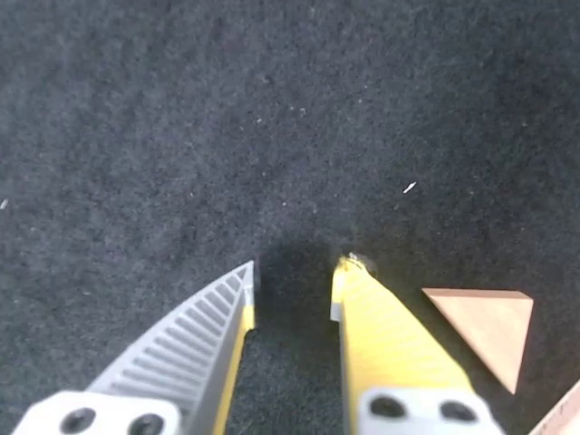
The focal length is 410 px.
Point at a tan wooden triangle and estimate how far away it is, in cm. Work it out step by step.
Location: (489, 326)
Endpoints: (467, 342), (524, 293)
Size in pixels = √((524 − 467)² + (342 − 293)²) = 75 px
True size ≈ 2.4 cm
Depth = focal length × true size / size in pixels = 410 × 2.4 / 75 = 13.1 cm
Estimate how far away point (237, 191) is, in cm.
12.4
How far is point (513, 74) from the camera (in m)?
0.121
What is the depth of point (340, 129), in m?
0.122
